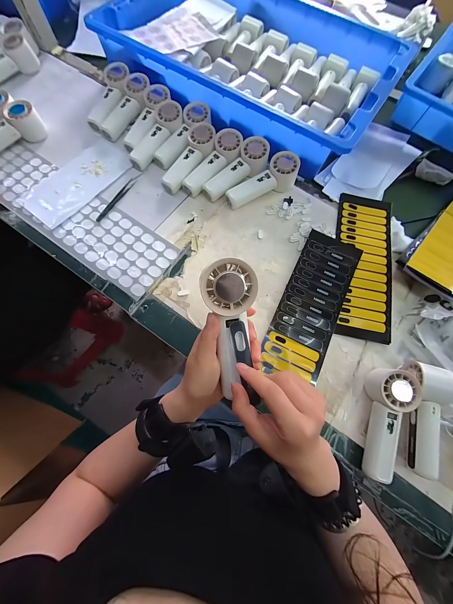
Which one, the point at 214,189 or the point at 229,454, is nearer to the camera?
the point at 229,454

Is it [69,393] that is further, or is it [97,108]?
[69,393]

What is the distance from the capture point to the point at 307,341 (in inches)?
16.01

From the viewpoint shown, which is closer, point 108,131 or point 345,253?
point 345,253

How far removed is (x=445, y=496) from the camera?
35.3 centimetres

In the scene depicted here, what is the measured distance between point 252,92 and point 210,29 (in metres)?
0.234

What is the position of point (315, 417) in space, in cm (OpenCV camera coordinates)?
(7.8, 10.1, 20.5)

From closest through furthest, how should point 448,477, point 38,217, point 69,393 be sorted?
point 448,477 → point 38,217 → point 69,393

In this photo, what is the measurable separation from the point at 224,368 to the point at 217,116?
58.6 cm

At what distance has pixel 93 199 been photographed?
492 millimetres

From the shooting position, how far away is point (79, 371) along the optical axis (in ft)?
3.509

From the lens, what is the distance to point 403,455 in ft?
1.211

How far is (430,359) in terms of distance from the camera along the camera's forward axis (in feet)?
1.338

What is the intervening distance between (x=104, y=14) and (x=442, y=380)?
3.485ft

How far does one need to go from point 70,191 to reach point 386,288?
2.201ft

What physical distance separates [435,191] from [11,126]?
99.3 centimetres

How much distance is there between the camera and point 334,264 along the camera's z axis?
452 mm

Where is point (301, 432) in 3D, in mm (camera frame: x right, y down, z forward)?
(64, 110, 198)

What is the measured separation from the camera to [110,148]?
1.787 feet

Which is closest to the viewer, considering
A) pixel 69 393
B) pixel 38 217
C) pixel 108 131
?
pixel 38 217

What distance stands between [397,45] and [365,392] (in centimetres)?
85.1

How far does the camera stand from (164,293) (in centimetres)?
42.9

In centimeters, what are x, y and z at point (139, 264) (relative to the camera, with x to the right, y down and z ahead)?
(-16.6, -7.1, 44.5)
